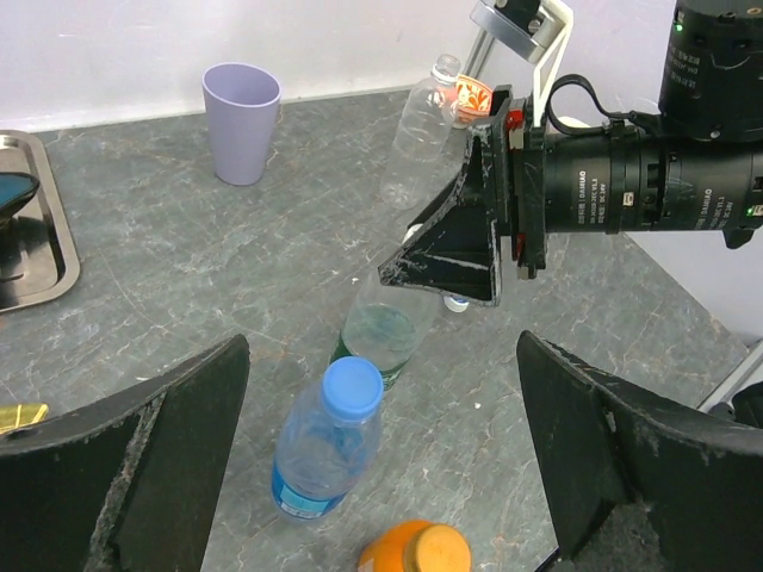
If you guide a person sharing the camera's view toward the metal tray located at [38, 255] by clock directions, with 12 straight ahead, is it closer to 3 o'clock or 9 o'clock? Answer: 9 o'clock
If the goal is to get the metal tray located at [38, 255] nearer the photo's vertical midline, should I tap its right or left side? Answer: left
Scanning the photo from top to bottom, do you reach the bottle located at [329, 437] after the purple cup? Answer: yes
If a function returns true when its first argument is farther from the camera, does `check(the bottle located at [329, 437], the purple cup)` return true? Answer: no
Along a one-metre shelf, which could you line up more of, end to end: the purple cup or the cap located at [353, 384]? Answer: the cap
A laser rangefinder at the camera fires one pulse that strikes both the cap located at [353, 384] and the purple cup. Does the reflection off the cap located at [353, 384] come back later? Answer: no
